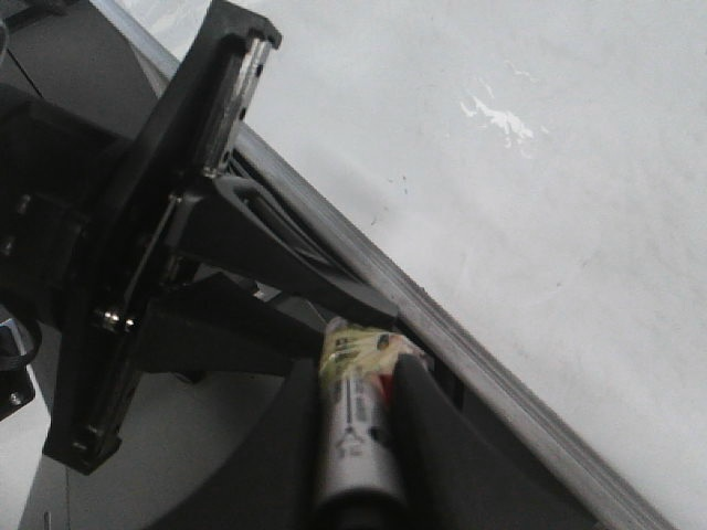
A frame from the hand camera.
Distance from camera: which is greater, the point at (202, 292) or the point at (447, 252)?
Answer:
point at (447, 252)
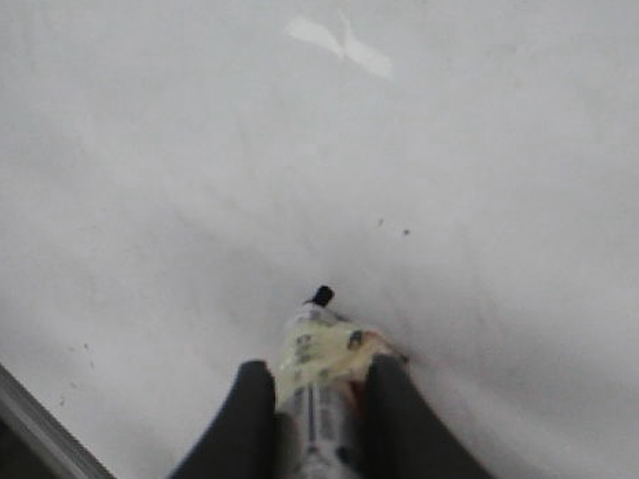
Distance from camera: which is greater, the point at (571, 10) or the point at (322, 295)?
Answer:
point at (322, 295)
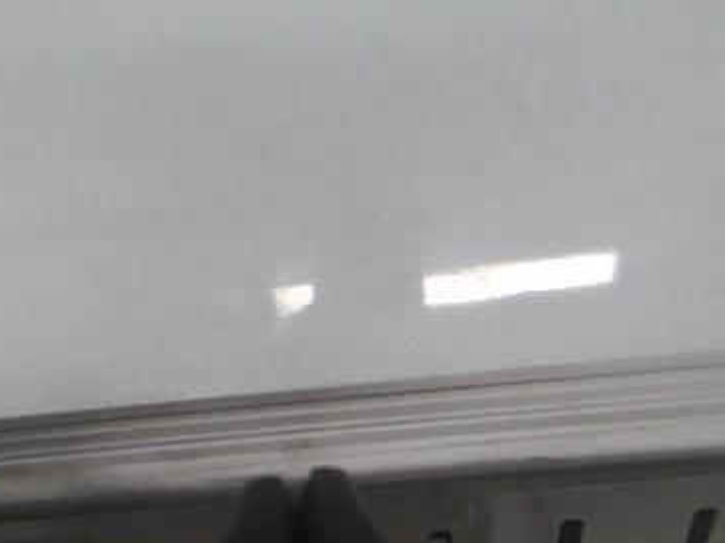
Distance from camera: which is greater, the point at (643, 477) or the point at (393, 523)?
Answer:
point at (393, 523)
